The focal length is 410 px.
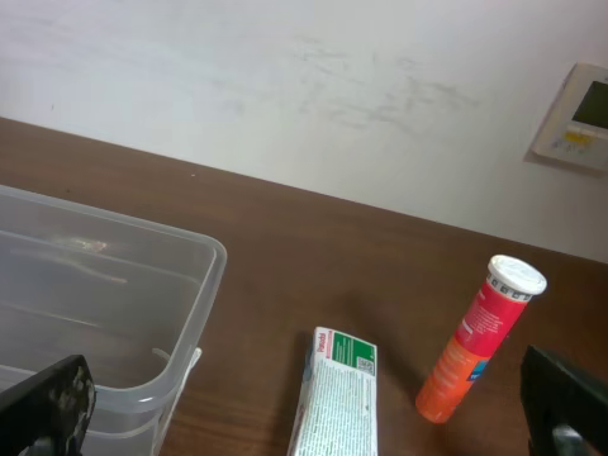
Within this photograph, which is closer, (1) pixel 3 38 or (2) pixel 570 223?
(1) pixel 3 38

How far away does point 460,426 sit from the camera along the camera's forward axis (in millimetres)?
316

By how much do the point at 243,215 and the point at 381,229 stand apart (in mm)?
196

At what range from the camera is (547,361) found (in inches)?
3.26

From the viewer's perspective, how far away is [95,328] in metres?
0.304

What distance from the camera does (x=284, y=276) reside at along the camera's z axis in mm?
427

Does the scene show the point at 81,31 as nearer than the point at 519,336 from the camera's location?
No

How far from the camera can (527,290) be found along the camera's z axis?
9.64 inches

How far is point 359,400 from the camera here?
0.273 metres

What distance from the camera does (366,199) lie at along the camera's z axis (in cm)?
63.8

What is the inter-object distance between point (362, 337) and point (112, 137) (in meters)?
0.471

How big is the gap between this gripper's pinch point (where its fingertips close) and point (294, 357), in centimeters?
24.8

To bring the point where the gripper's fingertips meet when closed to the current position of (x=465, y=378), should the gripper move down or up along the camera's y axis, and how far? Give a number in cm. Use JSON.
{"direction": "down", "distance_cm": 7.0}

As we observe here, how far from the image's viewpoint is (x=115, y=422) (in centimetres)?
17.1

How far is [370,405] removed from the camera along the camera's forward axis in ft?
0.894

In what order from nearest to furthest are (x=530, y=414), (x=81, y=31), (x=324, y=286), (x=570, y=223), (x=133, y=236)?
1. (x=530, y=414)
2. (x=133, y=236)
3. (x=324, y=286)
4. (x=81, y=31)
5. (x=570, y=223)

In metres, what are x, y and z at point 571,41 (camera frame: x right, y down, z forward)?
(0.335, -0.234, 0.520)

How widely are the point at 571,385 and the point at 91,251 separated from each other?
0.894 feet

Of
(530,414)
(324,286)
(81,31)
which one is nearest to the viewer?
(530,414)

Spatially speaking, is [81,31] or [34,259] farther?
[81,31]

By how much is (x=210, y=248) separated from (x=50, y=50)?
48.0cm

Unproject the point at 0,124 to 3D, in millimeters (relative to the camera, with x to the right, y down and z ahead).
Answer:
(-434, -148, 568)

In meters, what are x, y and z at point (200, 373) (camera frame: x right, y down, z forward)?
(-0.075, 0.106, 0.296)

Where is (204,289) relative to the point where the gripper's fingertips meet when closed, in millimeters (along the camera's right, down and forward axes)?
(-52, -1, 131)

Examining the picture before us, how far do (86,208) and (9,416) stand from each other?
22.0cm

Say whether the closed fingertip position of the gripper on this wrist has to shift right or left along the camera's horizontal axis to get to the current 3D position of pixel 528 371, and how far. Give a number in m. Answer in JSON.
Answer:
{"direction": "right", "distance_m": 0.051}

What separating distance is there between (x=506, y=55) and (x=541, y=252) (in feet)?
1.023
